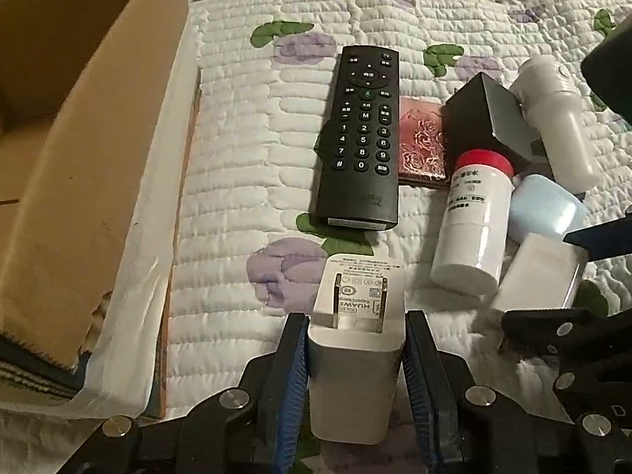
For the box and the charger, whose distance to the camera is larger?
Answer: box
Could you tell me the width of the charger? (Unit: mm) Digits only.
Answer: 24
